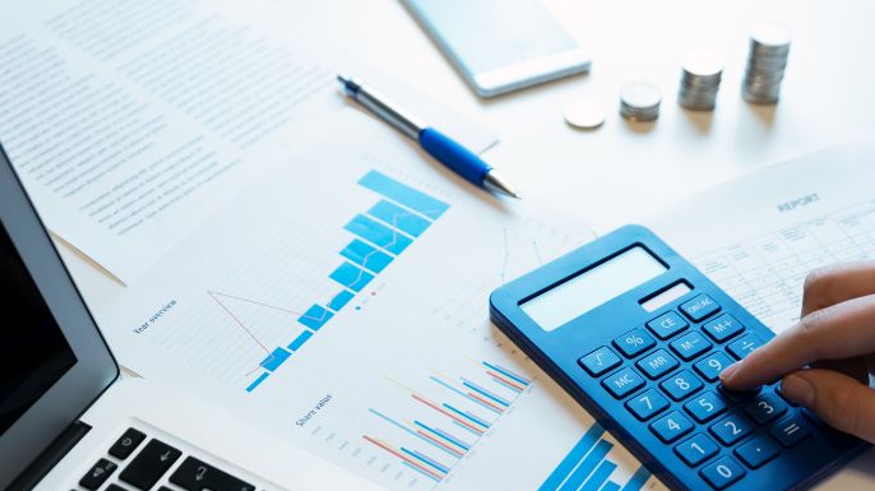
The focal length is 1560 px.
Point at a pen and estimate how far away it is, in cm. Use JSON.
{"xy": [430, 139], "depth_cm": 75.4}
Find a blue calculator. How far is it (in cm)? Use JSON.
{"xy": [669, 374], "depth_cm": 65.3}
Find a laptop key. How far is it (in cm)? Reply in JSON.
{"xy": [211, 480], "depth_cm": 59.2}
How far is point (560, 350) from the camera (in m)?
0.661
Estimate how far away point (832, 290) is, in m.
0.664
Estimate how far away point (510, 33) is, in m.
0.824
